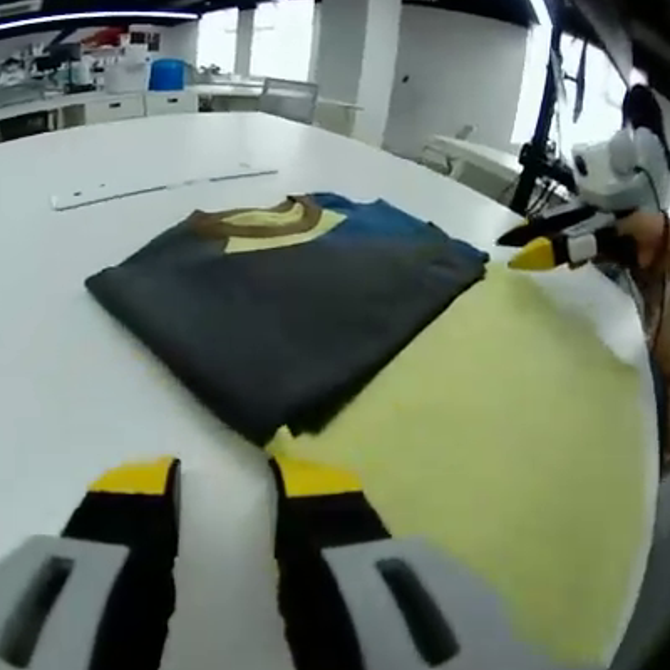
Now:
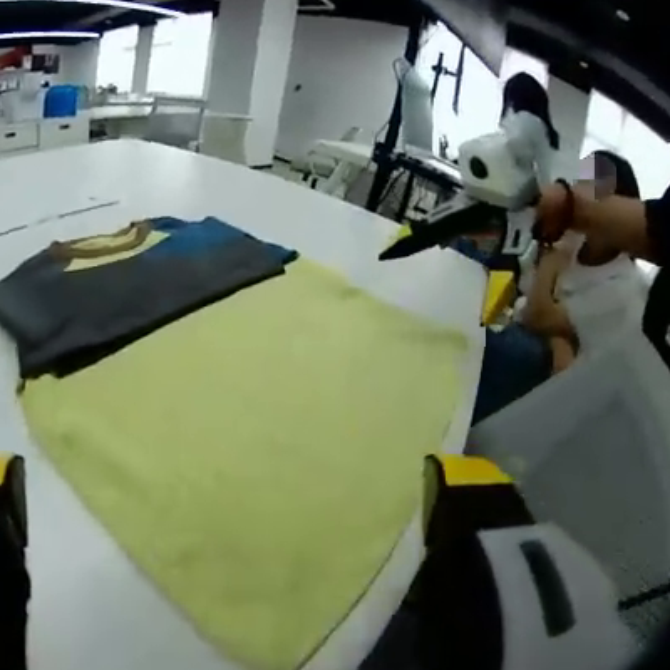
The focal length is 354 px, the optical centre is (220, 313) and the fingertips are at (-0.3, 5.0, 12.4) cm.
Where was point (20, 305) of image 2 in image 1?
[161, 294]
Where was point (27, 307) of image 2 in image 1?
[172, 297]
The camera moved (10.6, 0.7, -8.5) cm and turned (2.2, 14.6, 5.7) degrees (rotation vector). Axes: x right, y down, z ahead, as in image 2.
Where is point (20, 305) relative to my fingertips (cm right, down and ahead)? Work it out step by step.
In image 1: (161, 294)
Lens distortion: too large to triangulate
Depth: about 28.8 cm
Right of the camera: about -18.3 cm
Down from the camera: about -0.7 cm
From the fingertips = (right, down, depth) - fingertips = (-18.3, -0.7, 28.8) - (-0.3, 5.0, 12.4) = (-18.0, -5.7, 16.4) cm
Is that point where the fingertips would close? no
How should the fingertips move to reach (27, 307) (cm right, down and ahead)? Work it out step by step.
In image 1: (172, 297)
Lens distortion: too large to triangulate
Depth: about 28.7 cm
Right of the camera: about -17.5 cm
Down from the camera: about -0.5 cm
From the fingertips = (right, down, depth) - fingertips = (-17.5, -0.5, 28.7) - (-0.3, 5.0, 12.4) = (-17.2, -5.5, 16.3) cm
Is that point where the fingertips would close? no
